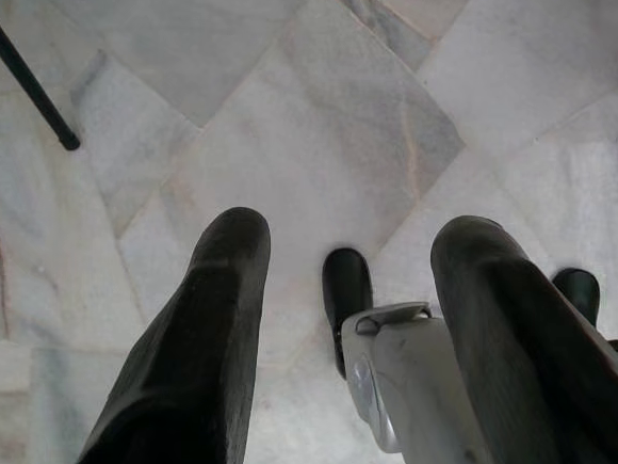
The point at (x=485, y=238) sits 88 millimetres from the camera.
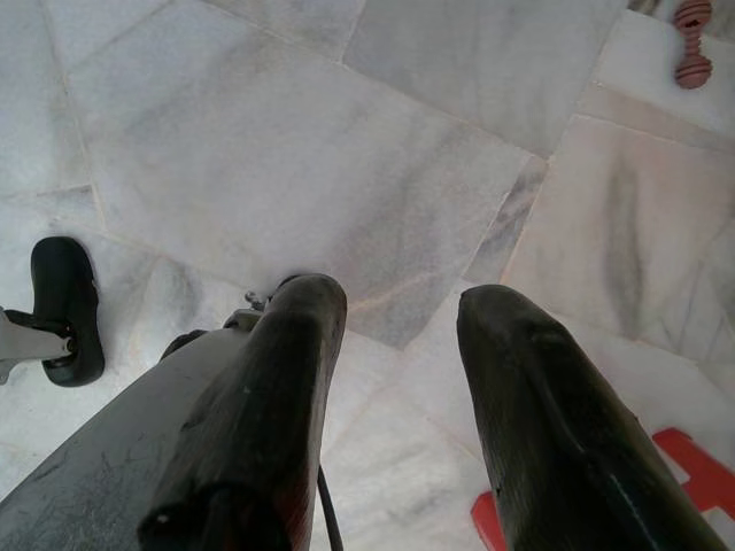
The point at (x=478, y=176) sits 646 millimetres from the camera.
